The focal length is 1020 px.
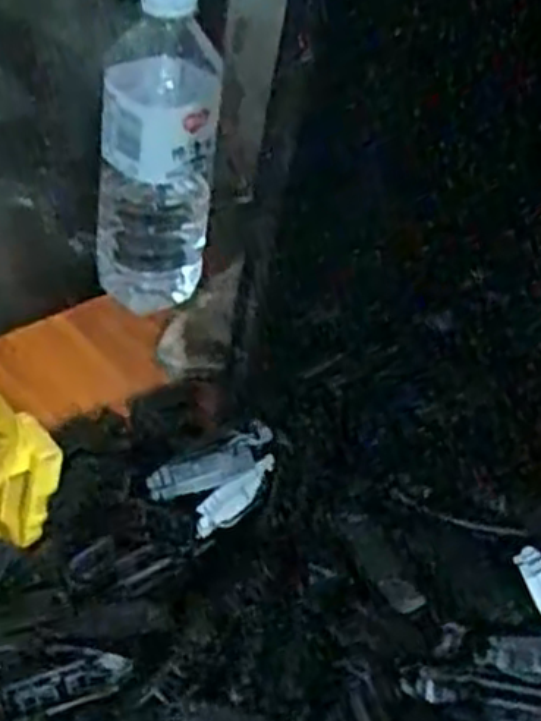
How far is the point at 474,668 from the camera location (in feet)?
1.355

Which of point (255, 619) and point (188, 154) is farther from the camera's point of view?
point (188, 154)

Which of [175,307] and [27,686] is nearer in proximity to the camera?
[27,686]

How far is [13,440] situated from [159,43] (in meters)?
0.284

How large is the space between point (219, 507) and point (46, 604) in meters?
0.088

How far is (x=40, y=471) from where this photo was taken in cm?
46.2

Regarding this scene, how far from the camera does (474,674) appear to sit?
41.2 centimetres

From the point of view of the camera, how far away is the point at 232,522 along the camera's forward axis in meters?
0.455

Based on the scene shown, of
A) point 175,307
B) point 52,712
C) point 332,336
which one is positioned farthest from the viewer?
point 175,307

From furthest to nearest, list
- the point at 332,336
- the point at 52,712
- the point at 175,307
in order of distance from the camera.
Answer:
the point at 175,307 → the point at 332,336 → the point at 52,712

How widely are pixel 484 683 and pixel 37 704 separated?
182 millimetres

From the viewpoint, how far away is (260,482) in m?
0.462

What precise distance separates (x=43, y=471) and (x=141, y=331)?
20.4cm

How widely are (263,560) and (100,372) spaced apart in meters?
0.223

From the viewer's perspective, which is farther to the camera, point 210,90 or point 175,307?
point 175,307

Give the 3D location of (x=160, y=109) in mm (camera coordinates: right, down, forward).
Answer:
(-65, -146, 597)

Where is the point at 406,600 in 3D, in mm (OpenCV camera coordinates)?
(56, 100, 424)

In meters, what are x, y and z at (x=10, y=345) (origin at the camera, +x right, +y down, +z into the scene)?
(-0.161, -0.010, 0.618)

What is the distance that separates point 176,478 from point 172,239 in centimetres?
24.4

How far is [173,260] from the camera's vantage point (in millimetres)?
671

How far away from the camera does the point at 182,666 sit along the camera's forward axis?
0.414 metres

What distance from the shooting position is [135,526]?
45.4 cm

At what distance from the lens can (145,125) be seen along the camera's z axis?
59.2 centimetres
